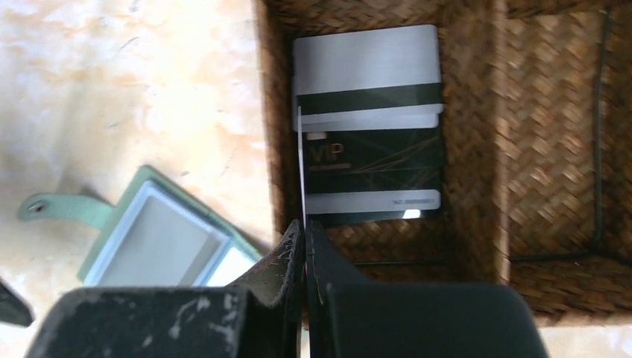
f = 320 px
Question: From where this photo was taken, how far away is the point at (30, 303)? Tell me briefly.
Answer: 249 mm, roughly.

Question: The point at (510, 170) is how far from the camera? Tell me briefly.
Answer: The point at (510, 170) sits about 191 mm away.

Question: What depth would a depth sensor at the camera report for the point at (457, 230)? Tell me briefly.
Answer: Depth: 176 mm.

Question: Tell me the distance from the viewpoint to the point at (27, 183). Tell me briefly.
Answer: 237 mm, roughly.

Question: Estimate the distance from the camera to the point at (121, 139). Tell me briefly.
Answer: The camera is 225 mm from the point at (121, 139).

Question: How far into the scene is the point at (66, 198), counting from the camera? Tell me briefly.
Answer: Approximately 231 mm.

Question: What's the distance between the point at (457, 230) and the point at (66, 198)? Tell me briefly.
Answer: About 264 mm apart.

